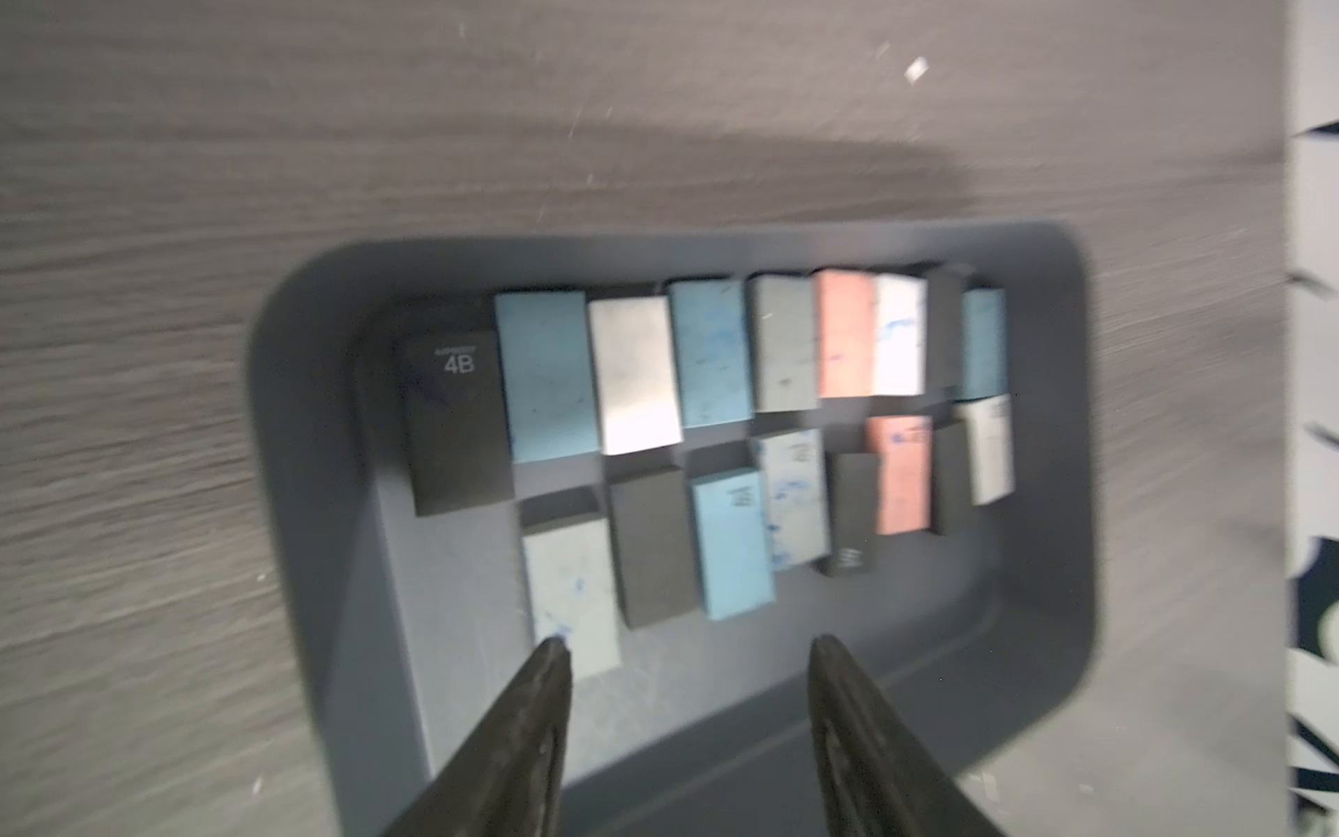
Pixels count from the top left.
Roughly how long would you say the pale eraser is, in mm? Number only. 45
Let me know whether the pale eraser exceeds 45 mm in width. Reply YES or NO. NO
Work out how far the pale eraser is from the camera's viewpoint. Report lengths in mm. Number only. 144
